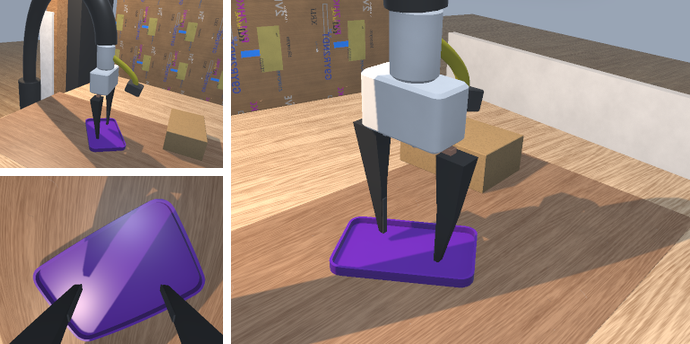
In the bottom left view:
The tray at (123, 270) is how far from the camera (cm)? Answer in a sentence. Relative to the camera, the tray at (123, 270) sits at a depth of 15.3 centimetres.
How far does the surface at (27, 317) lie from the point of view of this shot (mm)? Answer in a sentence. In camera coordinates, the surface at (27, 317) has a depth of 188 millimetres.
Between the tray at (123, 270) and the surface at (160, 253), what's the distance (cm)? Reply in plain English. Straight-line distance, the tray at (123, 270) to the surface at (160, 253): 3.6 centimetres.
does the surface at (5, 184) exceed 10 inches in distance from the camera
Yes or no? No
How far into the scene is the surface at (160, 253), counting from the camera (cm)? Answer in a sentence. The distance from the camera to the surface at (160, 253) is 14.5 centimetres.
